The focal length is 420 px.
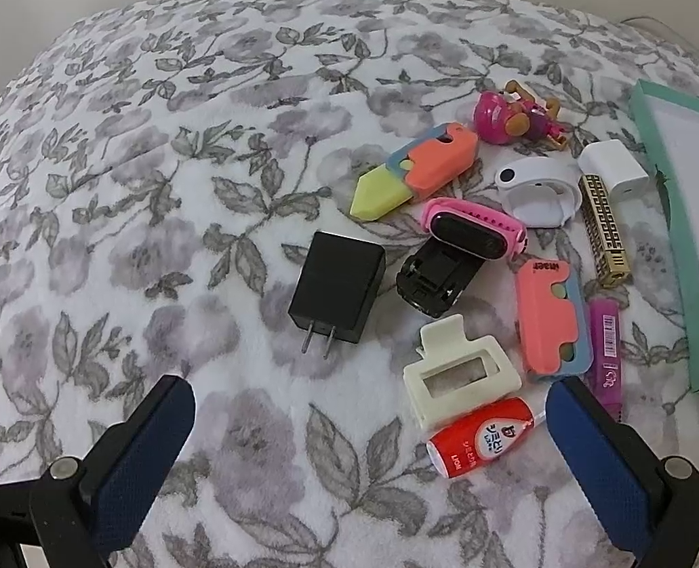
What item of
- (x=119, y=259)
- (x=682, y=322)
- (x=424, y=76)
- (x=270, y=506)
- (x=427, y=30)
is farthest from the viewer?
(x=427, y=30)

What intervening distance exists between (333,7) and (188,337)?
431mm

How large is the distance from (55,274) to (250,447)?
0.22 metres

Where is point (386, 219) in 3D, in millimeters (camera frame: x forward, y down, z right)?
(276, -43, 25)

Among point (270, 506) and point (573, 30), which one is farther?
point (573, 30)

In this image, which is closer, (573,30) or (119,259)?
(119,259)

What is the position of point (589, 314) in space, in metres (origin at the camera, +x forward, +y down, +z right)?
(0.228, 0.020, 0.148)

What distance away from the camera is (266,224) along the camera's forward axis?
0.28 m

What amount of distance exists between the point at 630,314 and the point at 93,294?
1.228 feet

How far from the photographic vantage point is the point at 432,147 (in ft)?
0.91

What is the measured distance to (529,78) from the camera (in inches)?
13.53

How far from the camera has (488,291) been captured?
245 mm

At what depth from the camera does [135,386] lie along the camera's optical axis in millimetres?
232

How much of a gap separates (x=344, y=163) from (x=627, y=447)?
27.4cm

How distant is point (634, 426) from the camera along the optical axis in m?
0.19

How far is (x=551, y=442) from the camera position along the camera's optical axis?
198mm

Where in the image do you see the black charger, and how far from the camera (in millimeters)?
(337, 286), 225 millimeters

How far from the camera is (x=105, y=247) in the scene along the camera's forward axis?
0.29m
